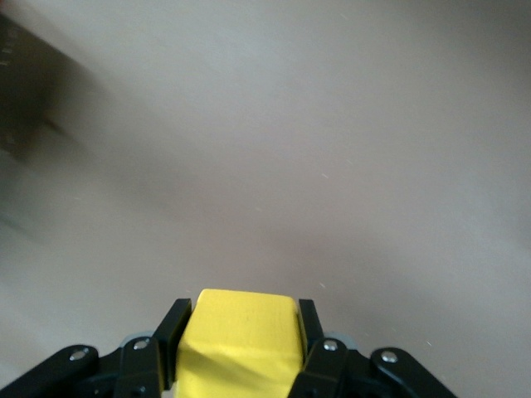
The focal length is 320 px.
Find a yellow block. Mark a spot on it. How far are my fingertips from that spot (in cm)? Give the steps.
Where the fingertips would meet: at (246, 317), depth ≈ 16.4 cm
Yellow block: at (241, 348), depth ≈ 12.0 cm
Forward = object depth − fingertip depth = 12.0 − 16.4 = -4.4 cm
Right of the fingertips ≈ 0.1 cm
Down from the fingertips ≈ -0.4 cm
Total distance = √(forward² + right² + down²) = √((-4.4)² + 0.1² + (-0.4)²) = 4.4 cm
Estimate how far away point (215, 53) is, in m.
0.41
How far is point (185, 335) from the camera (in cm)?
12.5
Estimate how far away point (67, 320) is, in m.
0.49
